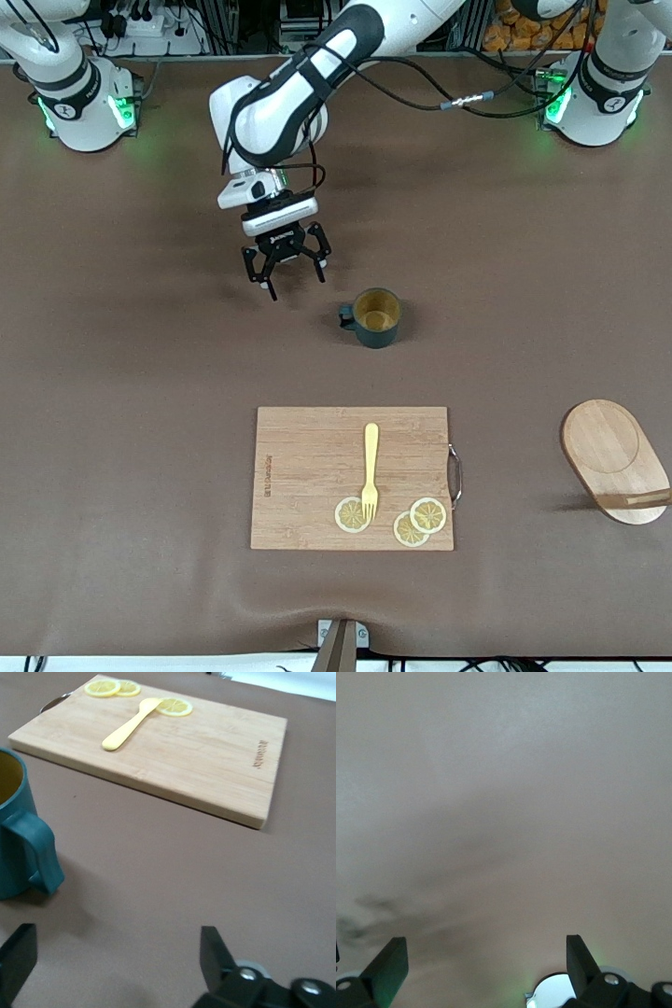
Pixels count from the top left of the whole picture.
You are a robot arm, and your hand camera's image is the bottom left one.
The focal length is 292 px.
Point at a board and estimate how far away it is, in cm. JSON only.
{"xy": [210, 754], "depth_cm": 36.5}
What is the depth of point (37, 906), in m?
0.237
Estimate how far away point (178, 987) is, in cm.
20.0
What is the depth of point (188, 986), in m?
0.201
